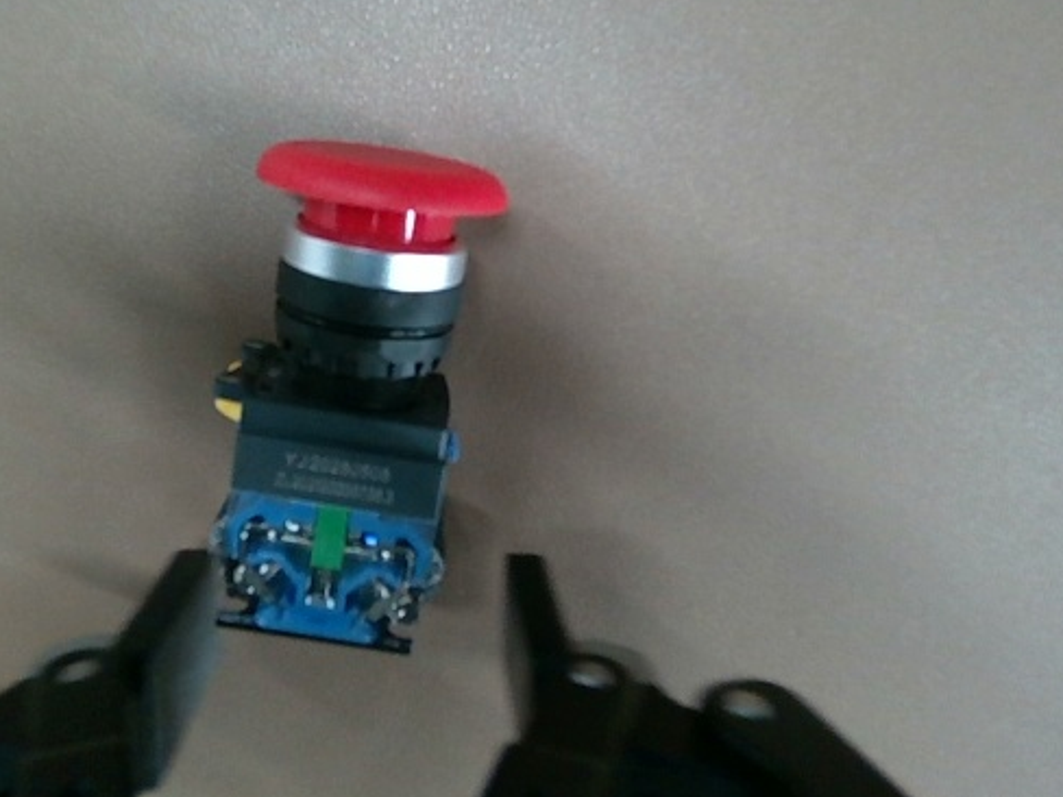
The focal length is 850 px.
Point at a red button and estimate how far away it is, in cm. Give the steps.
Pixel: (375, 197)
Opposite edges: (266, 181), (495, 214)
Apparent size = sqrt((495 - 266)**2 + (214 - 181)**2) = 231 px
True size ~ 3.5 cm
Depth = focal length * true size / apparent size = 850 * 3.5 / 231 = 12.9 cm
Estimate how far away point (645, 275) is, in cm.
15.3
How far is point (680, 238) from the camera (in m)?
0.15
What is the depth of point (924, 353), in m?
0.16
